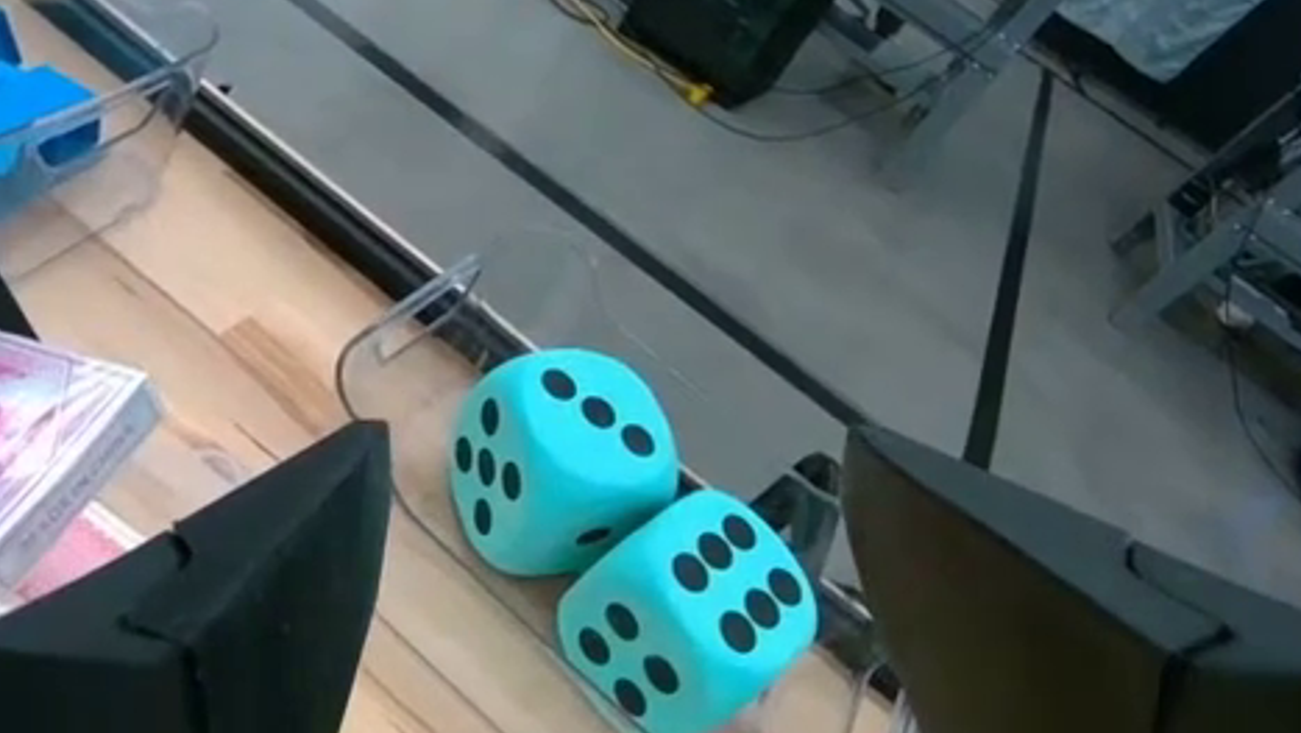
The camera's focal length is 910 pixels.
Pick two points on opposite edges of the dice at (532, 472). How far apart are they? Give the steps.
Real size ≈ 10.8 cm
Edge pixels: (462, 526), (647, 387)
Apparent size = √((647 - 462)² + (526 - 387)²) = 231 px
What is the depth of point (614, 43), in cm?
286.6
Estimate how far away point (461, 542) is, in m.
0.431
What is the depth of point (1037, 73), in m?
4.734
